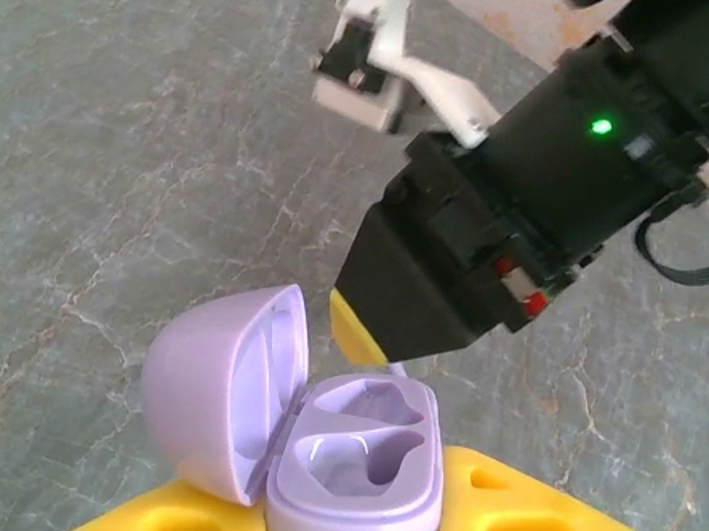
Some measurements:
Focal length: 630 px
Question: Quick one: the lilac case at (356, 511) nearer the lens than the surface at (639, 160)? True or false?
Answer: True.

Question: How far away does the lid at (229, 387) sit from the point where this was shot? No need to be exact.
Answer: 7 cm.

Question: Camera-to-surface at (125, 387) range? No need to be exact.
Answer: 29 cm.

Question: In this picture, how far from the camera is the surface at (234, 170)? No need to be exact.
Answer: 40 cm.

